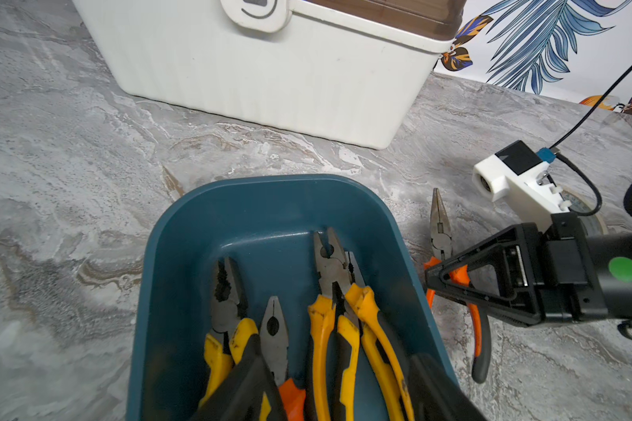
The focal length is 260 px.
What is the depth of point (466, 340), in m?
0.235
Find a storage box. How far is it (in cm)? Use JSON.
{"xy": [328, 77], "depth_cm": 24.8}
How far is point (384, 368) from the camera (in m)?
0.191
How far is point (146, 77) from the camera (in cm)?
26.4
